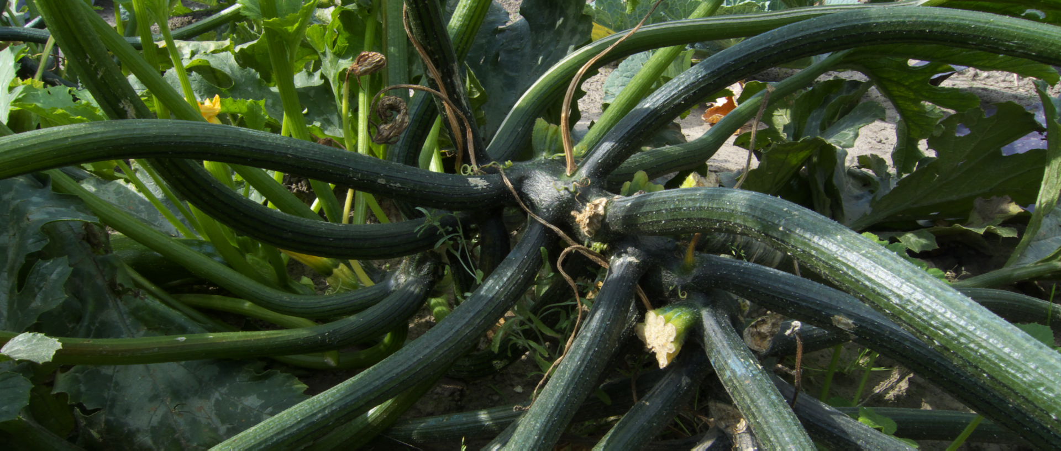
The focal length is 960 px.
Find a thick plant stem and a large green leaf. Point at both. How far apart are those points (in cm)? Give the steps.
Thick plant stem: at (220, 269), depth ≈ 69.0 cm
Large green leaf: at (965, 168), depth ≈ 80.4 cm
Difference in the image plane ≈ 59.5 cm
Depth difference = 80.4 - 69.0 = 11.4 cm
Straight-line distance = sqrt(difference in the image plane^2 + depth difference^2) = sqrt(59.5^2 + 11.4^2) = 60.6 cm
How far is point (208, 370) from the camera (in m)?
0.645
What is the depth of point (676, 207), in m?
0.543
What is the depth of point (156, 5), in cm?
65.7
